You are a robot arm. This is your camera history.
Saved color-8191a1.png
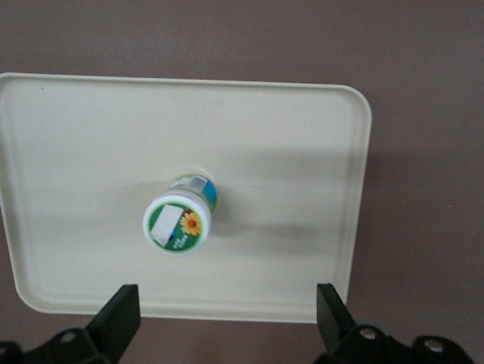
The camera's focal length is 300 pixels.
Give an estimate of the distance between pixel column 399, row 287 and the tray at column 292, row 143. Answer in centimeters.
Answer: roughly 21.6 centimeters
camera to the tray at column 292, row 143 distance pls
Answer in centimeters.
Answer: roughly 31.1 centimeters
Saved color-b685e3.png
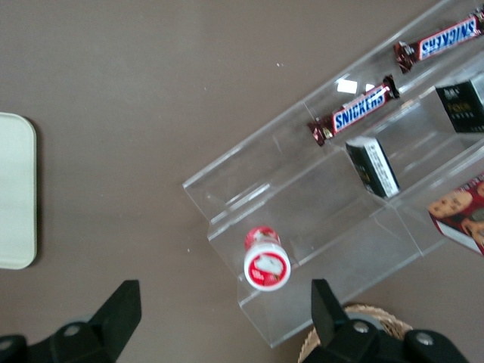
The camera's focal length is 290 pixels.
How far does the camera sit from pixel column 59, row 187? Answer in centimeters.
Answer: roughly 49.0 centimeters
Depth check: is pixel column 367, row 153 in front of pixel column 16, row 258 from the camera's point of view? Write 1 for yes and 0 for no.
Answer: 1
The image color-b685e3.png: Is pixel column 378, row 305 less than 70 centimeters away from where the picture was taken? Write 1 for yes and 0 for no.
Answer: 1
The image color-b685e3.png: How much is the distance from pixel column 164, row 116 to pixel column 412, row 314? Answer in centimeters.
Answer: roughly 57.5 centimeters
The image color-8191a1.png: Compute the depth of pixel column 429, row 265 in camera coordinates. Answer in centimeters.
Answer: roughly 34.4 centimeters
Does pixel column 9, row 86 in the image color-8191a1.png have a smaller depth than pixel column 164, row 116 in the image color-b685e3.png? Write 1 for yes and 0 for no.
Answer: 1
